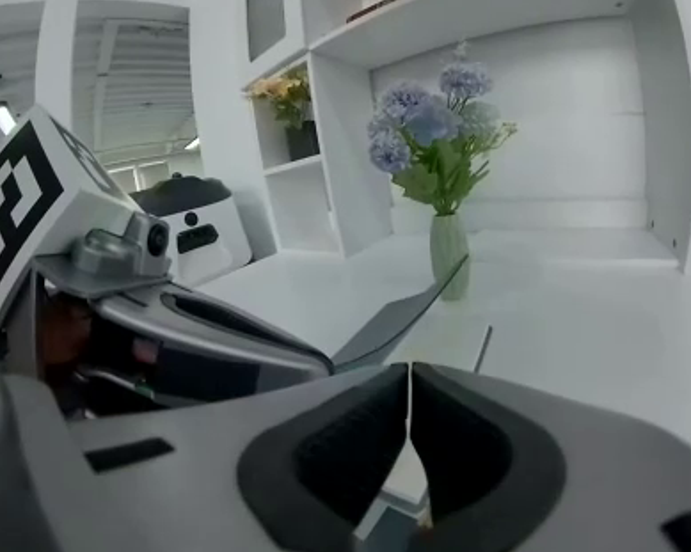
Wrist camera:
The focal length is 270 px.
nearer the camera, the point at [436, 325] or the point at [212, 380]	point at [212, 380]
the point at [235, 196] distance to camera (centimetres)	147
the cover near [443, 341] depth (from camera) (centimetres)	30
farther target (the point at [302, 212], the point at [491, 315])	point at [302, 212]
sensor-to-point at [231, 176] distance (centimetres)	143
viewer distance to the point at [356, 160] (centimetres)	67
